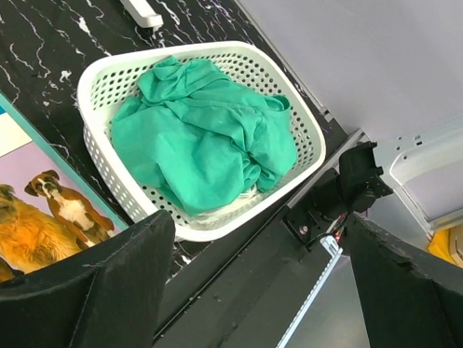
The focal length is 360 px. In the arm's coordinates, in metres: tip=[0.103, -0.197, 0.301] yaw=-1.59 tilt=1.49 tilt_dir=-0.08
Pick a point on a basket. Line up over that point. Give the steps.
Basket: at (109, 81)
Spot straight below the gripper: (82, 333)
Gap right in the picture ≈ -0.057 m (measured in the arm's xy plane; from this camera angle, the point appears right of the landing spot)
Gap up in the picture ≈ 0.260 m
Picture right, in the arm's axes = (cos(yaw), sin(yaw)) = (cos(-1.59), sin(-1.59)) = (-0.019, -1.000)
Picture up, in the arm's axes = (-sin(yaw), cos(yaw)) = (1.000, -0.019)
Move = gap right · picture right + gap up · picture up = -0.057 · (-0.019, -1.000) + 0.260 · (1.000, -0.019) = (0.261, 0.052) m
Target = tip + move = (0.103, -0.197) + (0.261, 0.052) = (0.364, -0.145) m
Distance to move = √(0.261² + 0.052²) = 0.266 m
Lined up to begin with (within 0.02 m)? 0.266 ≥ 0.02, so no
